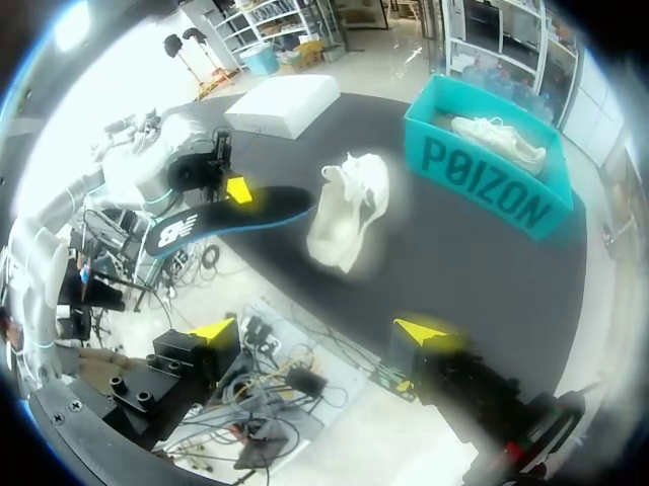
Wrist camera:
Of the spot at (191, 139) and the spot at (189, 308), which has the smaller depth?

The spot at (191, 139) is in front.

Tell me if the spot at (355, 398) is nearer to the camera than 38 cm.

No.

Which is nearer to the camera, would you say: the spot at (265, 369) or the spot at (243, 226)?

Looks like the spot at (243, 226).

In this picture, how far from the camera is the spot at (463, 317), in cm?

Maybe 32.6 cm.

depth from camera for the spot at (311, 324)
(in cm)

The camera is 107.3 cm from the spot at (311, 324).

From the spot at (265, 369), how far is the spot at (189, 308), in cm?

Around 90.5 cm.

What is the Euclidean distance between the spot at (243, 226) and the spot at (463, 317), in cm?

My estimate is 41.2 cm.

